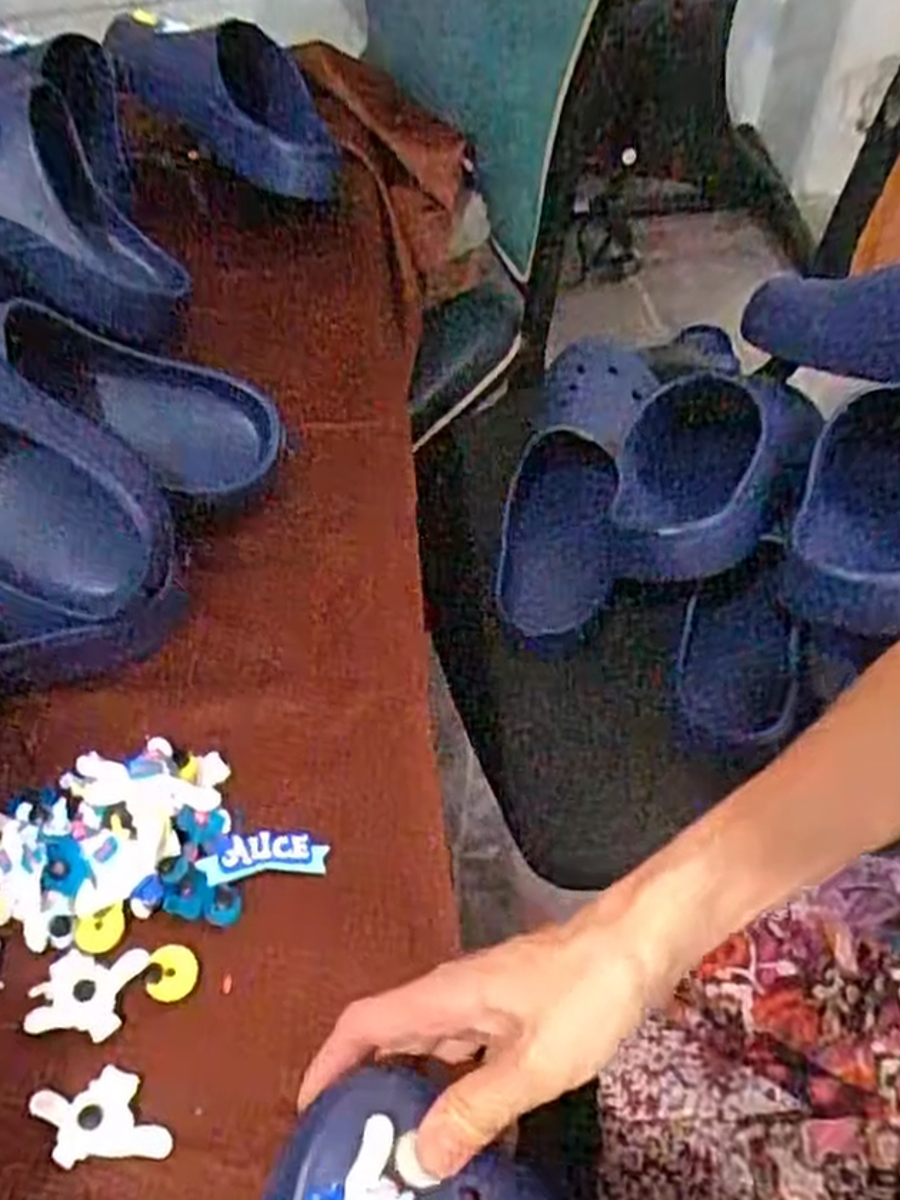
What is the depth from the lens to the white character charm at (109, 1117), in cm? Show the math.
Edge pixels: (58, 1167), (167, 1128)
Physical size across the line of sight ≈ 4.9 cm
Apparent size = sqrt((167 - 58)^2 + (1167 - 1128)^2) = 116 px
Focal length ≈ 990 px
Depth = focal length * physical size / apparent size = 990 * 4.9 / 116 = 41.8 cm
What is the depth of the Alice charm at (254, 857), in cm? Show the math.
Edge pixels: (195, 862), (330, 849)
Physical size across the line of sight ≈ 6.7 cm
Apparent size = sqrt((330 - 195)^2 + (862 - 849)^2) = 136 px
Depth = focal length * physical size / apparent size = 990 * 6.7 / 136 = 48.8 cm
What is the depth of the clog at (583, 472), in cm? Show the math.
Edge pixels: (605, 340), (537, 644)
Physical size across the line of sight ≈ 25.4 cm
Apparent size = sqrt((605 - 537)^2 + (644 - 340)^2) = 312 px
Depth = focal length * physical size / apparent size = 990 * 25.4 / 312 = 80.6 cm
